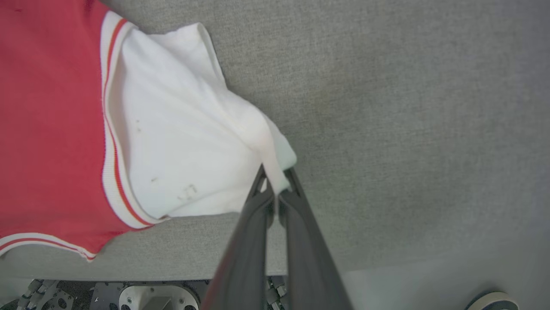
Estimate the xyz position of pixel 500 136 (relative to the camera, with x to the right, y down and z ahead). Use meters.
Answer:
(0.153, -0.011, 0.135)

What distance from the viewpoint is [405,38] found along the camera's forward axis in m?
0.130

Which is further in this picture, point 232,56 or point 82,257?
point 82,257

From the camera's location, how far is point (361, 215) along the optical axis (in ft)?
0.497

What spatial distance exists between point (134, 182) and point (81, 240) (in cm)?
9.6

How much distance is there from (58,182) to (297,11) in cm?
20.9

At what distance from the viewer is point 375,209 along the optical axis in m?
0.150

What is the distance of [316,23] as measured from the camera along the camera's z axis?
0.131 m

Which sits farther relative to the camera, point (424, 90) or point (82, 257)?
point (82, 257)

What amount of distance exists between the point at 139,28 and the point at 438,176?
22.9 centimetres

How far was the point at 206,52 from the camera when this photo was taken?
130 millimetres

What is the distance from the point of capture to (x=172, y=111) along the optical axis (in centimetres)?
12.4

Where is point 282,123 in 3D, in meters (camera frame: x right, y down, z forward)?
(0.005, -0.020, 0.141)

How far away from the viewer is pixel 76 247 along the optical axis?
16.8 cm

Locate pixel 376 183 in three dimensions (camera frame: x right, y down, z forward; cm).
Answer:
(7.0, 2.1, 14.5)

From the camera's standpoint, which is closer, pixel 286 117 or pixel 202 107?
pixel 202 107

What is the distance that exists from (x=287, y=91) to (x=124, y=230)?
0.162 metres

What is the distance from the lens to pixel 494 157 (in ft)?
0.452

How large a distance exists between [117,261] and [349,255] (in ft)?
0.655

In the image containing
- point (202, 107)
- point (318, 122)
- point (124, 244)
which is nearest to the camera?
point (202, 107)

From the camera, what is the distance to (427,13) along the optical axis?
5.05 inches

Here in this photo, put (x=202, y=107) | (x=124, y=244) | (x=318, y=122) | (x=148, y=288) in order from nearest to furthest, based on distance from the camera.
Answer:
(x=202, y=107), (x=318, y=122), (x=124, y=244), (x=148, y=288)

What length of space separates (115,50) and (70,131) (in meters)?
0.073
